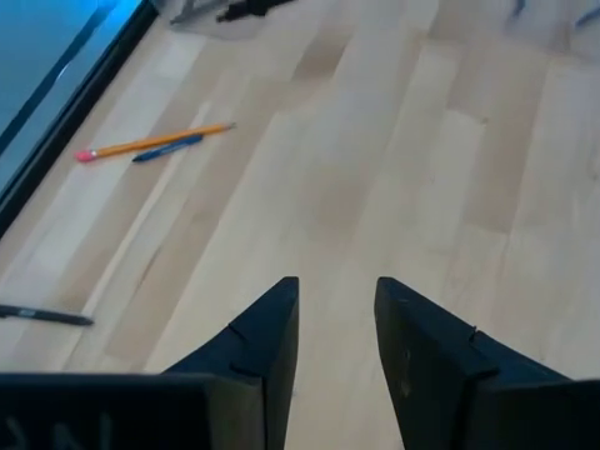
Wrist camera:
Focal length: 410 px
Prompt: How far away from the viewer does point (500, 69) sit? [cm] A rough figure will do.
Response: The camera is 47 centimeters from point (500, 69).

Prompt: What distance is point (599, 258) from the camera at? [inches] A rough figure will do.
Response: About 14 inches from the camera.

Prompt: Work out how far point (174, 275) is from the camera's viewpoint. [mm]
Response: The camera is 420 millimeters from point (174, 275).

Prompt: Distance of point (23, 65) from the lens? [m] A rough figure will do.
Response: Maybe 1.99 meters.

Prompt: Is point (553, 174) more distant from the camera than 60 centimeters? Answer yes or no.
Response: No

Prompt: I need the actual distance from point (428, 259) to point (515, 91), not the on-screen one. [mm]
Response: Best guess: 231 millimeters.

